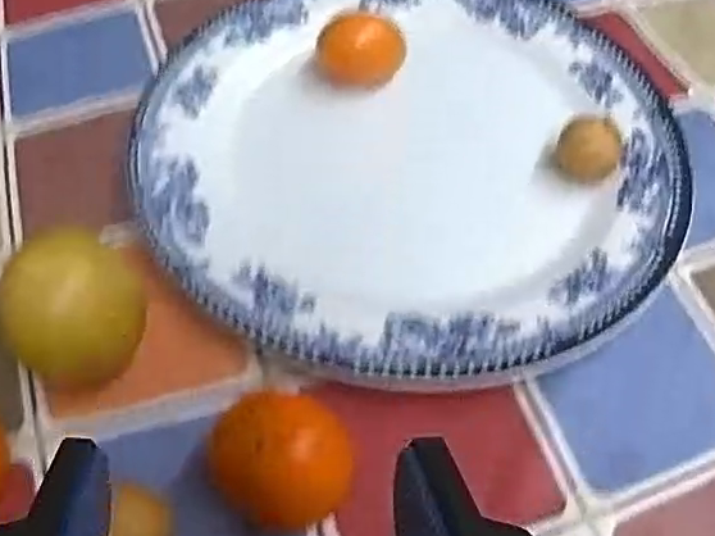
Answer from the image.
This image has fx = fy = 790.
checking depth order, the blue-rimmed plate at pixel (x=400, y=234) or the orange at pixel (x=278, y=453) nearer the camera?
the orange
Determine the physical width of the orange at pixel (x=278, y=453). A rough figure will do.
36 millimeters
